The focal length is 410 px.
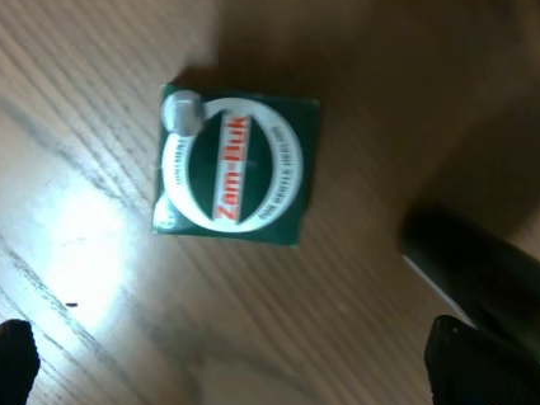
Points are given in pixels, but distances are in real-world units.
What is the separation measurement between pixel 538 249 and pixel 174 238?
18.6 cm

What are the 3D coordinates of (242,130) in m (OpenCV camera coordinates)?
(-0.011, -0.029, 0.162)

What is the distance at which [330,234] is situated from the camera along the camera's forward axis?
0.693ft

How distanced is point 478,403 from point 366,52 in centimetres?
14.6

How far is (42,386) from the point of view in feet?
0.715

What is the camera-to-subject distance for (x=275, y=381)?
0.234 metres

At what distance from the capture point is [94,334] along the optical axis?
212 mm

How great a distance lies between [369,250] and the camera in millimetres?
217

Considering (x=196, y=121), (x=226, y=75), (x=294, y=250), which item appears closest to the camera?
(x=196, y=121)

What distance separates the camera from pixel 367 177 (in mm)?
205

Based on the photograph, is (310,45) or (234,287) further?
(234,287)

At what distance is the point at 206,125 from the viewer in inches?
6.32

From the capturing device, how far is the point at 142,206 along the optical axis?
19.5cm

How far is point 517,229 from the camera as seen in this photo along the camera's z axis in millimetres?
223

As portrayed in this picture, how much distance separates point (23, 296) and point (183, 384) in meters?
0.099

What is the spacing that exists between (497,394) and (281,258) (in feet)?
0.456

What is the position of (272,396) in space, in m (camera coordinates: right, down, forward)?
(0.001, 0.110, 0.237)

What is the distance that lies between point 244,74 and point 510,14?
0.118 metres

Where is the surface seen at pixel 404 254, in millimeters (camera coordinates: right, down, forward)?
(66, 26, 215)

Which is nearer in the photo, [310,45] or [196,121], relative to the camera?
[196,121]

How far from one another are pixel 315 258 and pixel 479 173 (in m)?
0.089

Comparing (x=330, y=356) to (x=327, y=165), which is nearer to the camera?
(x=327, y=165)

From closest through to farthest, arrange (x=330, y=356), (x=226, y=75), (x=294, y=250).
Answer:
(x=226, y=75) < (x=294, y=250) < (x=330, y=356)
